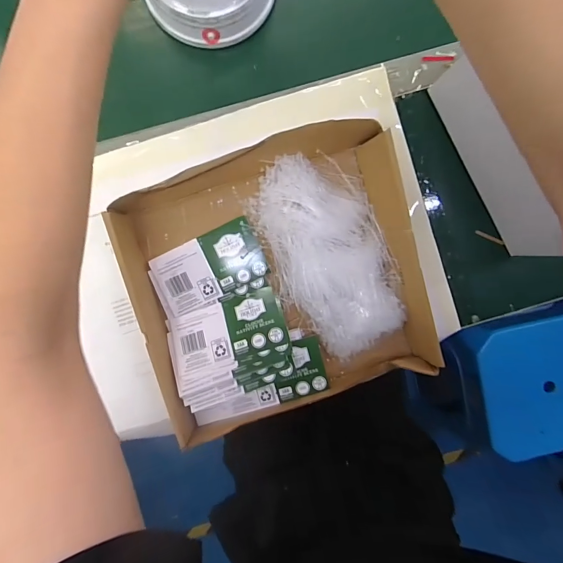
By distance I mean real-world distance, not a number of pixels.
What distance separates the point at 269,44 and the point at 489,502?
1.109 meters

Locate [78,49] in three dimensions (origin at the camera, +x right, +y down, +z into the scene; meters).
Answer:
(-0.119, -0.136, 0.203)

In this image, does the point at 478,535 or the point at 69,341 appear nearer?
the point at 69,341

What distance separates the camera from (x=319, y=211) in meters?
0.388

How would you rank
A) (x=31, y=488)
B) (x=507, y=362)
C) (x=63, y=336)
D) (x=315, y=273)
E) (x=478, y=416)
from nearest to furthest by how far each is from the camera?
(x=31, y=488) < (x=63, y=336) < (x=315, y=273) < (x=507, y=362) < (x=478, y=416)

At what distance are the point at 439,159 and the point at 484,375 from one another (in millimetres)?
490

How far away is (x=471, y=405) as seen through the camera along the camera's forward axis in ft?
2.487

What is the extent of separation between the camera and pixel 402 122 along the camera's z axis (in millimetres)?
419

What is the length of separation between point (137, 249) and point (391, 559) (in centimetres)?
54.0

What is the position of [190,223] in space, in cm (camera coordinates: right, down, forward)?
(-10.7, -6.9, 41.0)

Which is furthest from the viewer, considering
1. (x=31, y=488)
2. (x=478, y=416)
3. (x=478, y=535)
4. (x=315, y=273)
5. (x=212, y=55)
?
(x=478, y=535)

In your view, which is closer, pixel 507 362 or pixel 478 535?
pixel 507 362

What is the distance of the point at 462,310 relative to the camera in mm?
441

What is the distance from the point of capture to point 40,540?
0.164 meters

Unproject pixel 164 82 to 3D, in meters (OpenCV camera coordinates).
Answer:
(-0.141, -0.242, 0.421)

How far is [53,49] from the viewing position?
0.196 metres

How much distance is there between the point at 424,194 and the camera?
1.402 feet

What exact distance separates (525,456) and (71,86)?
86.8 centimetres

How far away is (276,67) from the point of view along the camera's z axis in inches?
18.41

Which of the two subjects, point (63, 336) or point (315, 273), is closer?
point (63, 336)

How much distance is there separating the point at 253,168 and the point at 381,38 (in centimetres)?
23.2

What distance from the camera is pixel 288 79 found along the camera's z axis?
47.7cm

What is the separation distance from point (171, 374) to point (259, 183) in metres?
0.239
